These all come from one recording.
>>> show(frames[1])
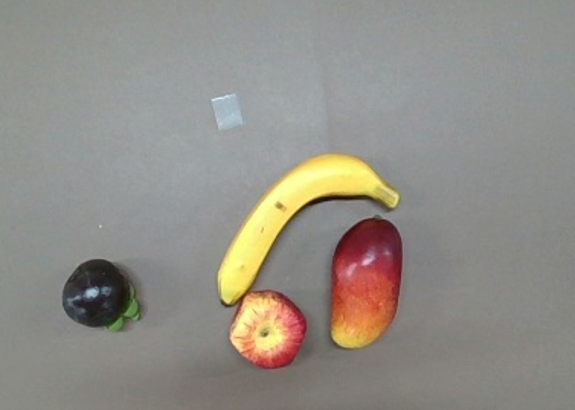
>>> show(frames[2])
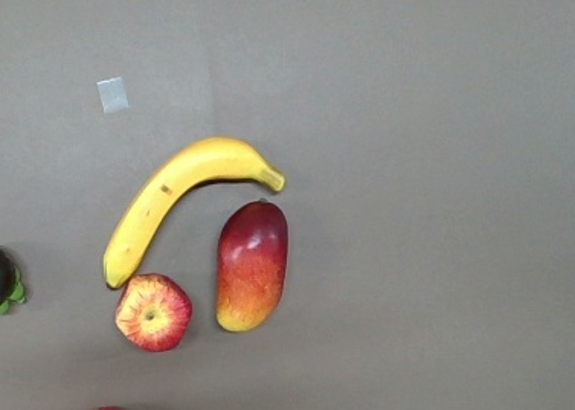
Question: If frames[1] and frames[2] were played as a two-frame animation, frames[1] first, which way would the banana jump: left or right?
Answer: Left

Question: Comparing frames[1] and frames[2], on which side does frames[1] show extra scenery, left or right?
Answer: Left

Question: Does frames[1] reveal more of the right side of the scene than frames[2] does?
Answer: No

